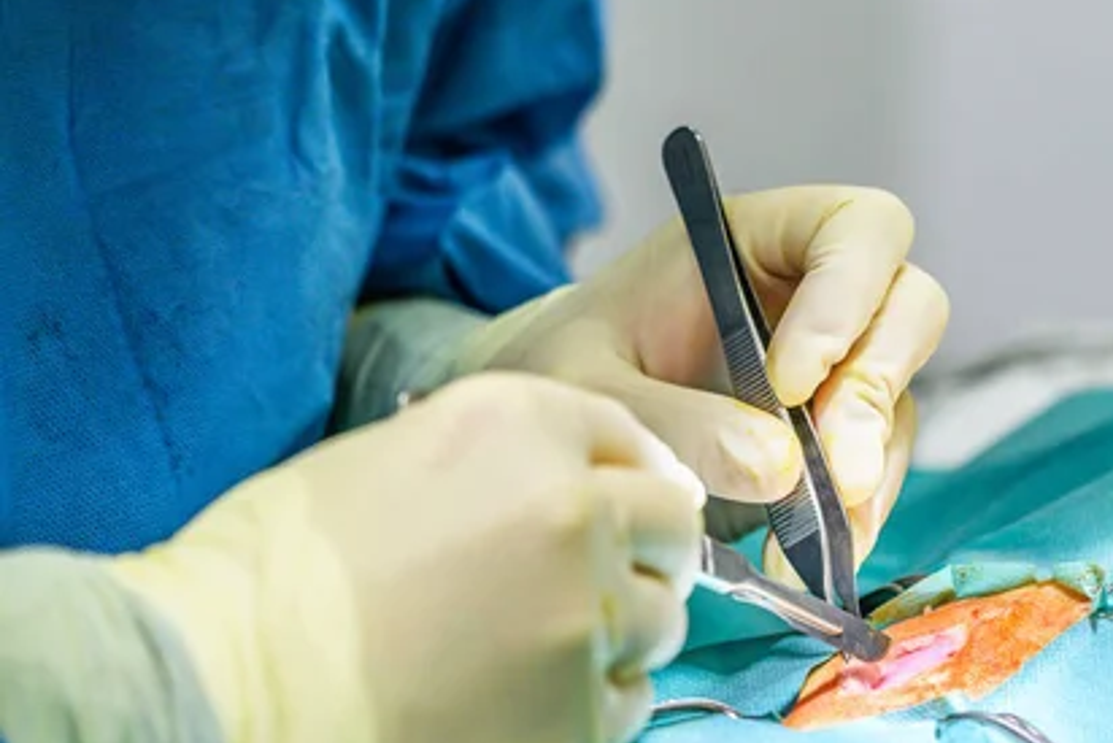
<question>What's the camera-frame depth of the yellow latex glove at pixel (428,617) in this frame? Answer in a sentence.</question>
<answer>The yellow latex glove at pixel (428,617) sits 57.5 centimeters from the camera.</answer>
